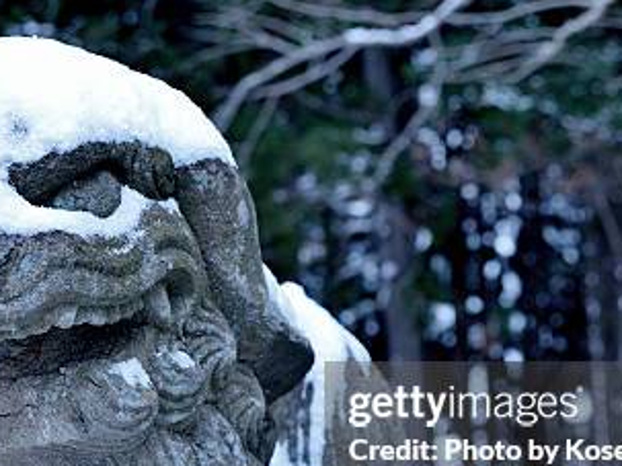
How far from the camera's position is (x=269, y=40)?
6.90m

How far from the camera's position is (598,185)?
32.9 feet

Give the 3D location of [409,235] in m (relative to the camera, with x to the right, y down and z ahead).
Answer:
(0.79, 0.02, 9.86)

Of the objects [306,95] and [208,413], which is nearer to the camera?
[208,413]

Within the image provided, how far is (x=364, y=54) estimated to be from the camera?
1035cm

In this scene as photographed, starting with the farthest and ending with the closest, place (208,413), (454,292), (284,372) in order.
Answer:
1. (454,292)
2. (284,372)
3. (208,413)

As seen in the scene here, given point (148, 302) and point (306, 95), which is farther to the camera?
point (306, 95)

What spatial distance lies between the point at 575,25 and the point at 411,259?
3.99 m

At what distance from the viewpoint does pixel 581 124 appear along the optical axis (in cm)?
892

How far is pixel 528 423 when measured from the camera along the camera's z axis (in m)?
4.35

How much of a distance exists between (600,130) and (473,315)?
4356 millimetres

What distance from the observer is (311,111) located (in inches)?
379

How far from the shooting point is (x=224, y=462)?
2322mm

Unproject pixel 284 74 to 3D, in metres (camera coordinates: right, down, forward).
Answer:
(-0.21, -1.23, 9.49)

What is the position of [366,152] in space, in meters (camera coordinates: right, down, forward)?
(0.40, -0.58, 8.88)

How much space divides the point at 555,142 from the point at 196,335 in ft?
23.3

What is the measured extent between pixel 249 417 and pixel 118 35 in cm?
640

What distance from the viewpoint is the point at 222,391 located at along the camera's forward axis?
2461 millimetres

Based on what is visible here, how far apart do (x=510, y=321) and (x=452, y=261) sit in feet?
3.83

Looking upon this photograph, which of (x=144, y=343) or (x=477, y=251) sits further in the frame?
(x=477, y=251)

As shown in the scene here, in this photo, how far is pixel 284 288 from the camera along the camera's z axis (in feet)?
10.7

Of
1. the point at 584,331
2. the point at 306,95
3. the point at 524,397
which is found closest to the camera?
the point at 524,397

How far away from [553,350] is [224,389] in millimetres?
13819
